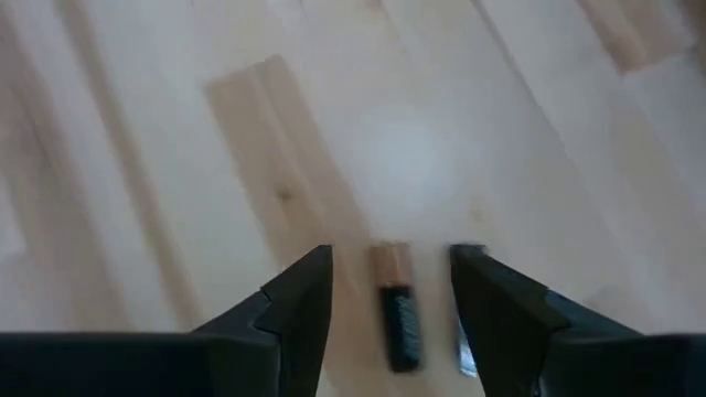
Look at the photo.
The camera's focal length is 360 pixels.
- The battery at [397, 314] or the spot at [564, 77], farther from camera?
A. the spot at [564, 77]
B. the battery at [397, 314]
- A. the spot at [564, 77]
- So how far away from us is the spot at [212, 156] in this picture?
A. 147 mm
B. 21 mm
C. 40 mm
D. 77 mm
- A. 147 mm
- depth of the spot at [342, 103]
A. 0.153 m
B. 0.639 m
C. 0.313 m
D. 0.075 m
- A. 0.153 m
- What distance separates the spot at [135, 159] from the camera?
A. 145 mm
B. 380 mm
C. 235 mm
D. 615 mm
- A. 145 mm
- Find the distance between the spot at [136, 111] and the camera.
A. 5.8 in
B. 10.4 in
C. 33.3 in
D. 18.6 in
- A. 5.8 in
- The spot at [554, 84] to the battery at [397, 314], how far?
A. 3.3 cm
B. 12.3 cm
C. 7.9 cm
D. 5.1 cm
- B. 12.3 cm
